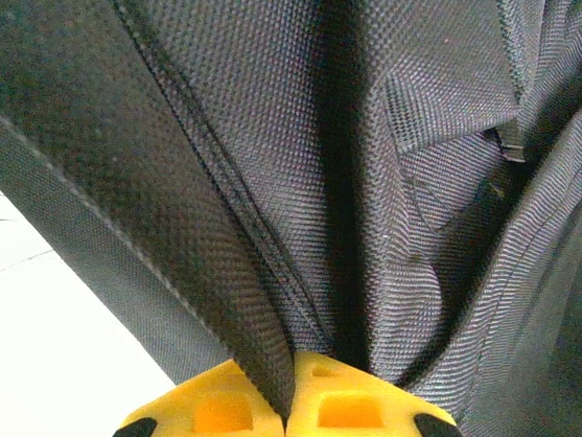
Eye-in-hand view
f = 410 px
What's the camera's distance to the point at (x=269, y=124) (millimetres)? 82
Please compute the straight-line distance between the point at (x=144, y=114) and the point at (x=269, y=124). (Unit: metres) 0.027
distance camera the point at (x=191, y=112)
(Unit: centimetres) 7.1
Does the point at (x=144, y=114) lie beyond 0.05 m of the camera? Yep.
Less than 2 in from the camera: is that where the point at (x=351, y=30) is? Nope.
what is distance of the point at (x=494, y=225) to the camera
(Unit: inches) 5.1
